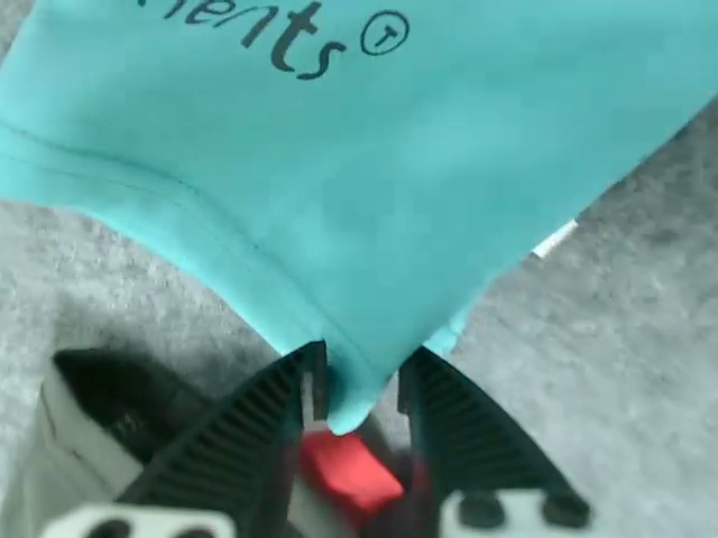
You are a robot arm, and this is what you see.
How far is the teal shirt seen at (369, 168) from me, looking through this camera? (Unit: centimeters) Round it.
13 centimeters
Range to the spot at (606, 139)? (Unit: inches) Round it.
5 inches
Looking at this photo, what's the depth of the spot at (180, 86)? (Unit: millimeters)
123 millimeters
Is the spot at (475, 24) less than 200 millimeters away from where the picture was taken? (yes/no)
Yes
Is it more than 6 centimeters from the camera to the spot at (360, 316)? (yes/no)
Yes
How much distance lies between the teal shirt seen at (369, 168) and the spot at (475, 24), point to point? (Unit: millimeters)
43 millimeters
